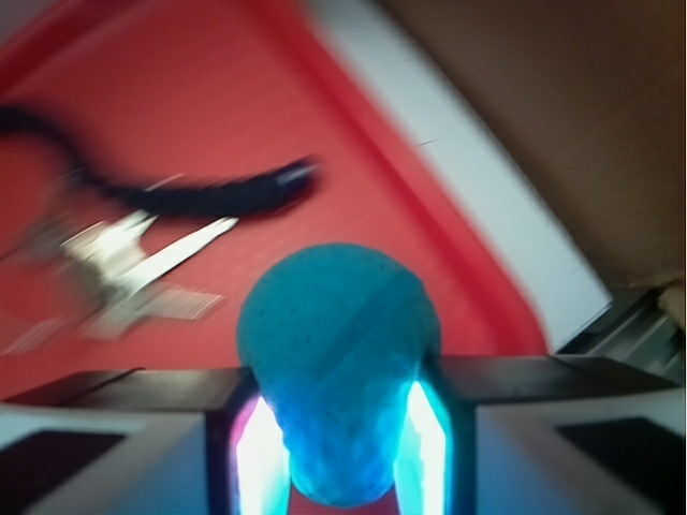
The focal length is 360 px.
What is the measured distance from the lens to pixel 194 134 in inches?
6.47

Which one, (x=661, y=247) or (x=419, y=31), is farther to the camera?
(x=419, y=31)

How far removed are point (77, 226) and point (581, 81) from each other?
8.50 inches

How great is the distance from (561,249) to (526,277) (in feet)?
0.079

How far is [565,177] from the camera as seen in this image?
0.156 m

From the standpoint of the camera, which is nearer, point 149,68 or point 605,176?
point 605,176

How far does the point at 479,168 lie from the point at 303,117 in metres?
0.089

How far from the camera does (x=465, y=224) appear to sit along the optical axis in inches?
5.64

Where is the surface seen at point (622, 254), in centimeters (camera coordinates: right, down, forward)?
(13.7, -0.4, 15.5)

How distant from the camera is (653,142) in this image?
0.369 feet

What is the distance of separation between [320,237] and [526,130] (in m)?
0.107

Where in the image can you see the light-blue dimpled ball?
(339, 354)

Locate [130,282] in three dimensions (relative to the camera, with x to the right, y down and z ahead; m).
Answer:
(-0.085, 0.009, 0.150)

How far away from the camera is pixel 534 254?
164 mm

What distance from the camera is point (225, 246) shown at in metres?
0.156

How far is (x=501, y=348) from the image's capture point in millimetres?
147

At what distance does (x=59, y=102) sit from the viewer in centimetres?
16.8
